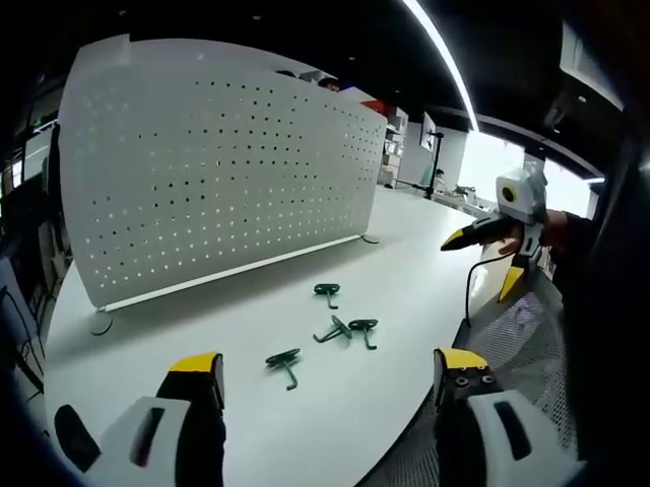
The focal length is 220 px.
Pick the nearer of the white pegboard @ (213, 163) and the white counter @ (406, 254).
the white pegboard

